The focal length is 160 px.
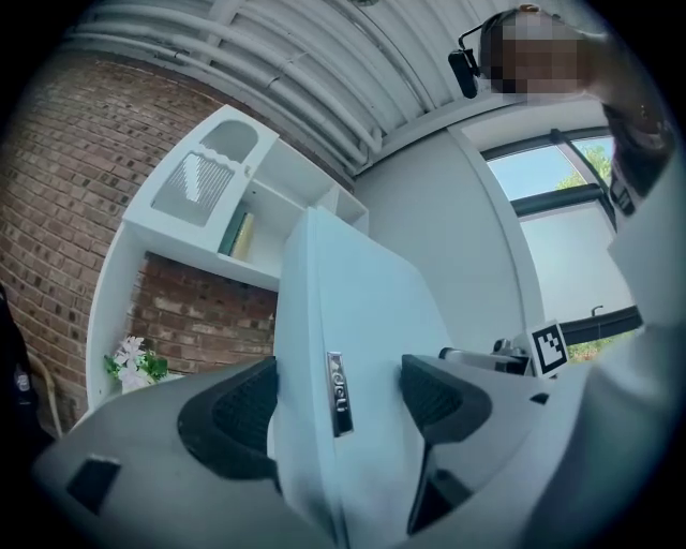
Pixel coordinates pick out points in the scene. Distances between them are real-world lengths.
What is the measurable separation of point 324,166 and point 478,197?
1285mm

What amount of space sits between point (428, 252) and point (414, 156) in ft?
3.184

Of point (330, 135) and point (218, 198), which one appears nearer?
point (218, 198)

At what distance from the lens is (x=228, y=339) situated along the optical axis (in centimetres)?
62.7

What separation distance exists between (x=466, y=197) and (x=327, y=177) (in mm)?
842

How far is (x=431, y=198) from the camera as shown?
96.3 cm

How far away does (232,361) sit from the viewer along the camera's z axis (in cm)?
61.0

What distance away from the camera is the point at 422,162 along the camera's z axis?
43.07 inches

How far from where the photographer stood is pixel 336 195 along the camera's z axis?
0.851 m

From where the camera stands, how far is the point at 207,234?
37.9 cm

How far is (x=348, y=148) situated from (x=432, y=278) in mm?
1230

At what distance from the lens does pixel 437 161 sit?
99.1cm

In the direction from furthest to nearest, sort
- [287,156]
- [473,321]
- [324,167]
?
[324,167], [287,156], [473,321]

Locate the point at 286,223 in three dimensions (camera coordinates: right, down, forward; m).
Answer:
(-0.280, -0.254, 0.765)

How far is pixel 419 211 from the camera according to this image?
1003 millimetres

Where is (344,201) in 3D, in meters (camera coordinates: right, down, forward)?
(0.012, -0.473, 0.990)

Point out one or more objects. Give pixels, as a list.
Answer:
- small metal logo plate (338, 395)

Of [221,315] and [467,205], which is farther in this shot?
[467,205]
